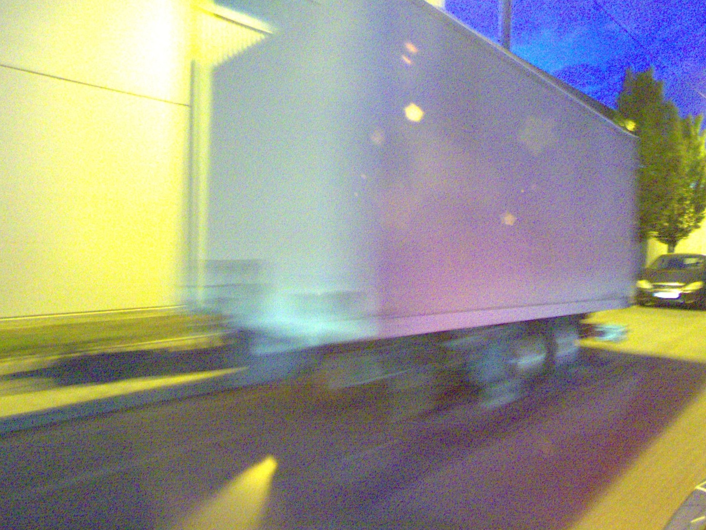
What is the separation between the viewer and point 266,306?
3.87 metres

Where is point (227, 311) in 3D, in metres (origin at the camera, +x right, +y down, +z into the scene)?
(-1.03, 0.37, 3.87)

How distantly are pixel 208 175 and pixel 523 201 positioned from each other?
316 cm

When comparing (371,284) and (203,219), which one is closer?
(371,284)

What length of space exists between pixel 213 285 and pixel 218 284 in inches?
3.8

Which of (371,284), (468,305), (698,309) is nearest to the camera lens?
(371,284)

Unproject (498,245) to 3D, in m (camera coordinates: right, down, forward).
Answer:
(1.37, -0.18, 4.53)

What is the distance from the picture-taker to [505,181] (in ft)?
15.2

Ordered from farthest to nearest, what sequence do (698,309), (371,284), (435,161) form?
(698,309) → (435,161) → (371,284)

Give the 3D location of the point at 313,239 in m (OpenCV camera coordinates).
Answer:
(-0.29, -0.18, 3.46)

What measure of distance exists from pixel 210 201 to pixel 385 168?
1964mm

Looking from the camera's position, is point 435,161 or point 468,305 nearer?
point 435,161

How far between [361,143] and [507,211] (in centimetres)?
205

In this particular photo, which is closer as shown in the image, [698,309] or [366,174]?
[366,174]

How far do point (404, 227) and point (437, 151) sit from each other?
759 mm

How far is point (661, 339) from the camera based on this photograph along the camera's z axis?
27.6ft

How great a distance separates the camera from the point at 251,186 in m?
4.04

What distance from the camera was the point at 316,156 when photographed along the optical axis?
136 inches

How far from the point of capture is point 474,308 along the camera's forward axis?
421cm

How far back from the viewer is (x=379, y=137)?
334 cm

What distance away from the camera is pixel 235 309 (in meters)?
3.89

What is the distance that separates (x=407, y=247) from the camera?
3.60 m

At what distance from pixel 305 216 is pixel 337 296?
673mm
